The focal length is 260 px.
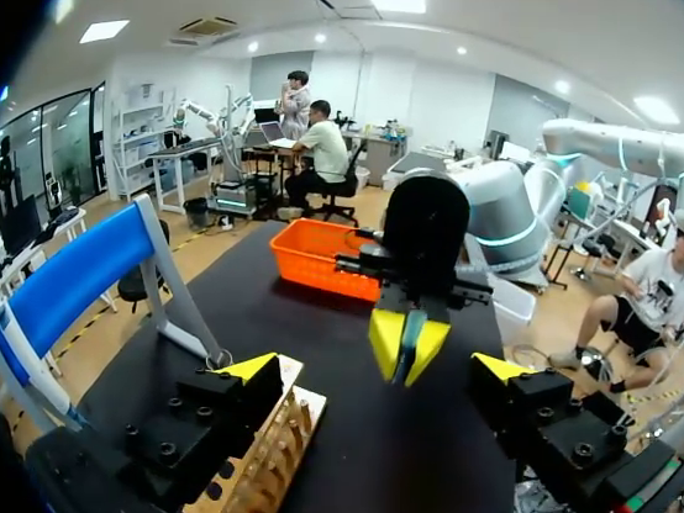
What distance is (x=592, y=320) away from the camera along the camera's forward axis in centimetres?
99.2

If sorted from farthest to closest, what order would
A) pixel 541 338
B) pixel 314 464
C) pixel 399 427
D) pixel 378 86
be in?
pixel 378 86
pixel 541 338
pixel 399 427
pixel 314 464

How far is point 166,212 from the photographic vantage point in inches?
107.79

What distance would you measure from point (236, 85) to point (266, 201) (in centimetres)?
423.2

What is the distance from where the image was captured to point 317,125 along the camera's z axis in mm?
2112

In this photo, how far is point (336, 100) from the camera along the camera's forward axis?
4760mm

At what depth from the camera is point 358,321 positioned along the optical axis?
0.488 meters

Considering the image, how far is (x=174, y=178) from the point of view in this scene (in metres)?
3.340

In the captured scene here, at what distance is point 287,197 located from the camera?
3.080m

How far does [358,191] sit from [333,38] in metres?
2.968

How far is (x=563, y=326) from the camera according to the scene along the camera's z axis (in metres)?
1.491

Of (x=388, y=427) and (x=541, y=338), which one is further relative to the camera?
(x=541, y=338)

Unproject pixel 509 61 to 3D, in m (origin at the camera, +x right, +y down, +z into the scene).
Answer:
(2.430, -3.078, 2.555)

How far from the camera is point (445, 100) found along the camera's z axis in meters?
4.042

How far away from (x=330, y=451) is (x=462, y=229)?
1.018ft

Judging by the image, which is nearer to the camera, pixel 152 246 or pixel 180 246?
pixel 152 246

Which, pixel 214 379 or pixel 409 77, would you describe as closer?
pixel 214 379

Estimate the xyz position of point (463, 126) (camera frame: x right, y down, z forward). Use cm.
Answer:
(225.0, -253.2, 418.4)

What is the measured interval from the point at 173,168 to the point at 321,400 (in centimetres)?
422.1

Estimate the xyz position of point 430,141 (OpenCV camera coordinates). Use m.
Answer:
(1.649, -2.252, 4.514)

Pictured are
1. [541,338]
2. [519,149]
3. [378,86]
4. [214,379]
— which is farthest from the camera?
[378,86]

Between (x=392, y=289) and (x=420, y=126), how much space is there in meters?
5.133

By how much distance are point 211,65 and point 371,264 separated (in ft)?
19.967
